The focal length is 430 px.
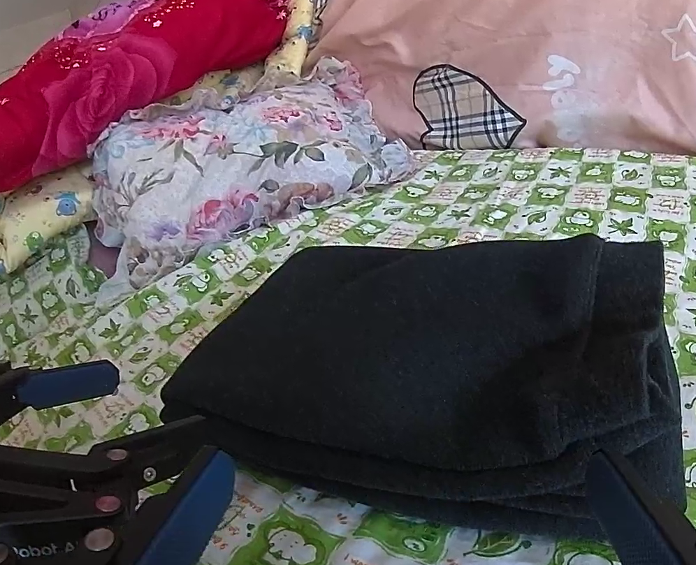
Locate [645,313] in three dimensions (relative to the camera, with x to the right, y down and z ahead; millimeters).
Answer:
(111, 10, 133)

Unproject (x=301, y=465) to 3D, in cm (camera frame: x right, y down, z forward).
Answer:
(-2.1, 7.4, 16.4)

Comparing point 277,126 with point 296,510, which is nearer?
point 296,510

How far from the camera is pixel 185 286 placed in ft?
1.384

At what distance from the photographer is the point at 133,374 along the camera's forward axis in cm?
32.6

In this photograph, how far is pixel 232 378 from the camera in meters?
0.193

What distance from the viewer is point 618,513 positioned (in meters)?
0.075

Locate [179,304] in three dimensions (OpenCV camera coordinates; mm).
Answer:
(-169, 18, 405)

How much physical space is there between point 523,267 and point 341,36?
0.568 meters

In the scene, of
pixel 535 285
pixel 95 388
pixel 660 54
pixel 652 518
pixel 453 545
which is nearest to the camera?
pixel 652 518

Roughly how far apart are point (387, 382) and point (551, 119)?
1.434ft

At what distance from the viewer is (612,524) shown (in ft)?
0.250

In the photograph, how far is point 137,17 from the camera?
0.489m

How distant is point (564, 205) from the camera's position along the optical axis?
0.363 metres

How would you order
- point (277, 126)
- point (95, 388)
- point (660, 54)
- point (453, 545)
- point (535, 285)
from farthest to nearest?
1. point (277, 126)
2. point (660, 54)
3. point (95, 388)
4. point (535, 285)
5. point (453, 545)

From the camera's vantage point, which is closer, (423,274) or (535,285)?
(535,285)

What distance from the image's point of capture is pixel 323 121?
0.600 meters

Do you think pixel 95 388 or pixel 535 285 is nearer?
pixel 535 285

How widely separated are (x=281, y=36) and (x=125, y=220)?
1.352ft

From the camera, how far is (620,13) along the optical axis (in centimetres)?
34.0

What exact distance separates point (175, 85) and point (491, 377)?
0.565 m

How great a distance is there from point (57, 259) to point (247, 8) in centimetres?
45.6

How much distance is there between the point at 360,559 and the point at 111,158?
0.527 meters
